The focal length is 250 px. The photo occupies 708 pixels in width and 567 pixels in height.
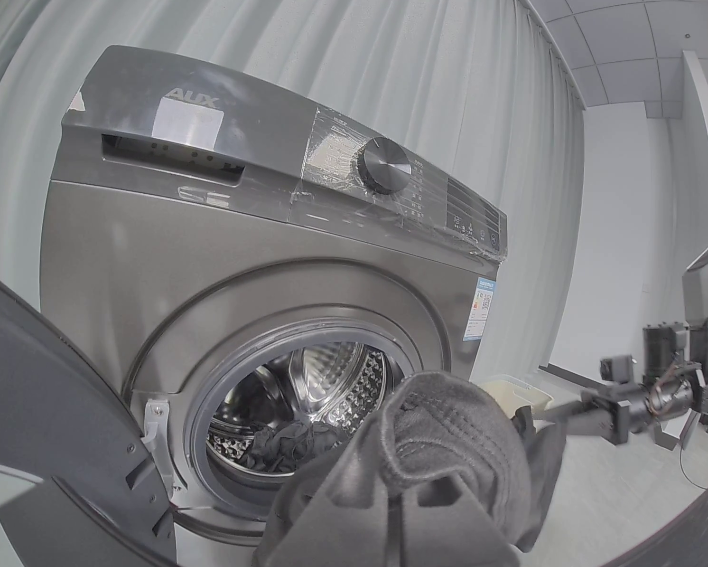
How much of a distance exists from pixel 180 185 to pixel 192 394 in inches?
7.34

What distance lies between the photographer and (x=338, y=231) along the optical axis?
0.239m

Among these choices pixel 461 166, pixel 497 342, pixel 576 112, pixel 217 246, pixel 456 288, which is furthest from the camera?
pixel 576 112

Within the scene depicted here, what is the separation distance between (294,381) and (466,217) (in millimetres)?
514

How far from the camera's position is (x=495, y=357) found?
132.9 centimetres

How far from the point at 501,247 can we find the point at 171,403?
1.655 ft

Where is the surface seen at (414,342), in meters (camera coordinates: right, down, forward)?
(0.086, 0.084, 0.339)

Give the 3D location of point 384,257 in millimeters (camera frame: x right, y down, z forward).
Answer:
(34, -29, 273)

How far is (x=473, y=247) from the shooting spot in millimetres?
341

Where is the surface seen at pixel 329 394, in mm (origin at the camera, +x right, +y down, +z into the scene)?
(-72, 303, 645)

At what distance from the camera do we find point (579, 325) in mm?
1712

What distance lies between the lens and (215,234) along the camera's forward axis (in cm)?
19.0

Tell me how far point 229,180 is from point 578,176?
2.800 m

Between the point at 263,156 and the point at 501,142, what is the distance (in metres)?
1.275

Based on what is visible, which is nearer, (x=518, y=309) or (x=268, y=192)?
(x=268, y=192)

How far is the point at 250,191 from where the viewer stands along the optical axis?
7.61 inches

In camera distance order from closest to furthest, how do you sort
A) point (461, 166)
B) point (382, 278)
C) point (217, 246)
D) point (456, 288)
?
point (217, 246) → point (382, 278) → point (456, 288) → point (461, 166)

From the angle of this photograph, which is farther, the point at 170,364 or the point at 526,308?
the point at 526,308

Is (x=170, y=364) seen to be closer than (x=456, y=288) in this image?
Yes

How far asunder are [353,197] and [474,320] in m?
0.301

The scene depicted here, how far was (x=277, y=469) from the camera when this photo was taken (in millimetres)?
379

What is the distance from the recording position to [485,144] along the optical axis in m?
0.931

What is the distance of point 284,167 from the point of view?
0.195 metres
